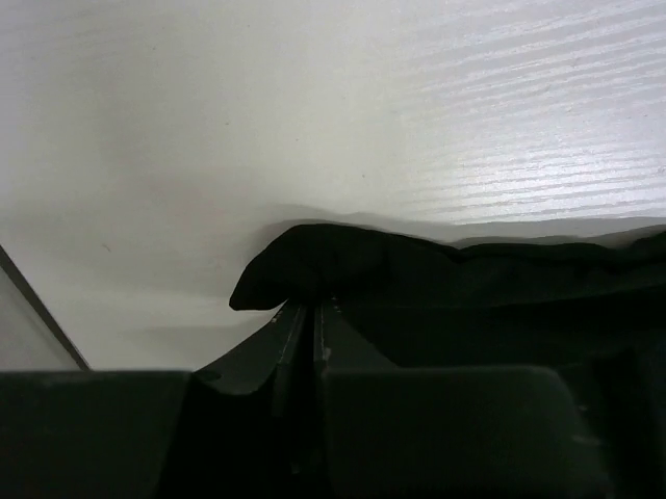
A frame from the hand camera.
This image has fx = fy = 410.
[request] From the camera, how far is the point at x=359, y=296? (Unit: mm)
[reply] About 144 mm.
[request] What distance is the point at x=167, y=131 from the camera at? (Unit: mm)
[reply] About 120 mm.
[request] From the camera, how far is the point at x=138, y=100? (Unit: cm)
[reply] About 11.5 cm.
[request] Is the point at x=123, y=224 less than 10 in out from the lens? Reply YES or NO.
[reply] YES.
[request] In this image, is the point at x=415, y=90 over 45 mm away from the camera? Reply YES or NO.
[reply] YES.
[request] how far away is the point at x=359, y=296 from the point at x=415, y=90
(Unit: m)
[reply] About 0.070 m.
